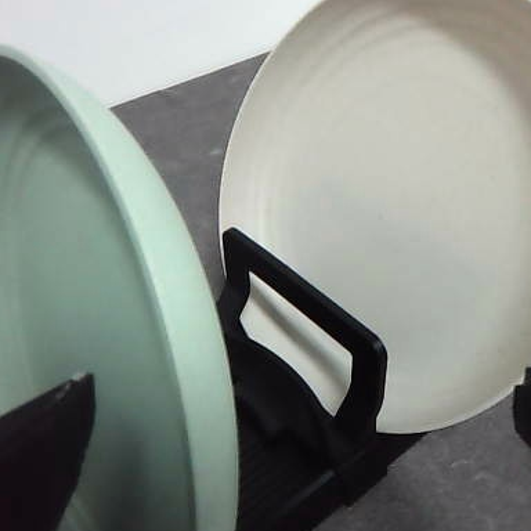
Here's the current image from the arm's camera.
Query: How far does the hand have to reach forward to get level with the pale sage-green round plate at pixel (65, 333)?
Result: 8.2 centimeters
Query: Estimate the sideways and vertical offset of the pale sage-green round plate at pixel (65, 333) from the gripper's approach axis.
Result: Left by 8.5 centimeters, down by 2.8 centimeters
